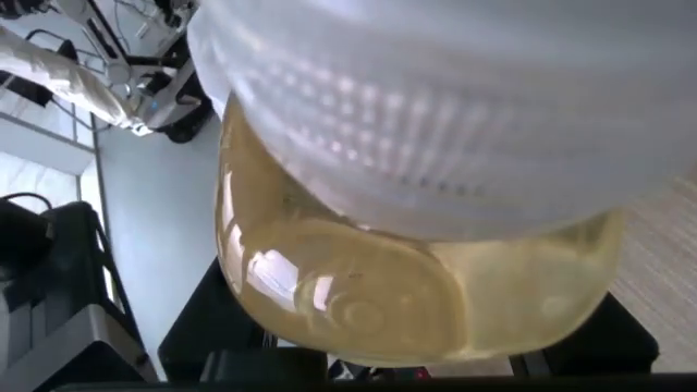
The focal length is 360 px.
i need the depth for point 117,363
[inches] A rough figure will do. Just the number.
15
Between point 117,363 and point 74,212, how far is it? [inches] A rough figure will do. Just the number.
10
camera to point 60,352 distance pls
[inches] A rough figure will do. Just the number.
16
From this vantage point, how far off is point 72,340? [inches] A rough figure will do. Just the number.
16
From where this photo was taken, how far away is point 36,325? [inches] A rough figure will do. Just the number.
17
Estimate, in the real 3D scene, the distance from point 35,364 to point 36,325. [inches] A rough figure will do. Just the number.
2
